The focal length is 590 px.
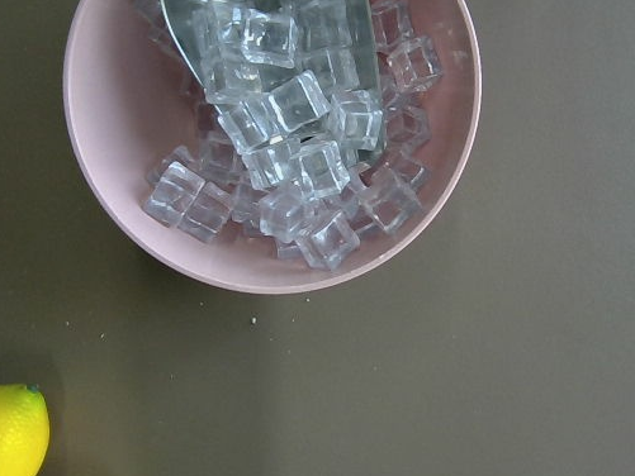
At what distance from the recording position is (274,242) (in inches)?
13.19

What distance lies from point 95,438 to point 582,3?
424 millimetres

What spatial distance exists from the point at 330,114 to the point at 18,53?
0.752ft

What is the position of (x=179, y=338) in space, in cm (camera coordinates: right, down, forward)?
(-9.0, 6.5, 39.0)

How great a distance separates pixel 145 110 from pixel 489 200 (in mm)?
218

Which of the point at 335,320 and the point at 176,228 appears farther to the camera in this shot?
the point at 335,320

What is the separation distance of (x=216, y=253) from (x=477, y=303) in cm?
17.1

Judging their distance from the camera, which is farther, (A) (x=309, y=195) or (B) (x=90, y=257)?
(B) (x=90, y=257)

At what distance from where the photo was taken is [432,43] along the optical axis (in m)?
0.31

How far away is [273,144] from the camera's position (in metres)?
0.29

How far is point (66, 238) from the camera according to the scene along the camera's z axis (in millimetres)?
391

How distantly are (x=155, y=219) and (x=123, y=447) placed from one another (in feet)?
0.57

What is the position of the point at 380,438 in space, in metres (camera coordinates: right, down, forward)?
(0.042, 0.131, 0.386)

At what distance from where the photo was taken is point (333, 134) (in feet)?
0.95

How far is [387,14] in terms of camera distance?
319 millimetres

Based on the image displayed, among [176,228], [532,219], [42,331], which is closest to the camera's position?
[176,228]

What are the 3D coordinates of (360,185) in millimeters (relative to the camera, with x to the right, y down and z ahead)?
(23, -28, 307)

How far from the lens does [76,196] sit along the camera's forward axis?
15.32 inches

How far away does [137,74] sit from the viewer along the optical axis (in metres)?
0.33

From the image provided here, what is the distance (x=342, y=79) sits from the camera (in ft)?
0.94

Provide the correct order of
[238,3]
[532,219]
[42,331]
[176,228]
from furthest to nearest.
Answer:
[42,331], [532,219], [176,228], [238,3]

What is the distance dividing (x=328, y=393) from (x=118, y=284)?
154 millimetres

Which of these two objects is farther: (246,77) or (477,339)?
(477,339)
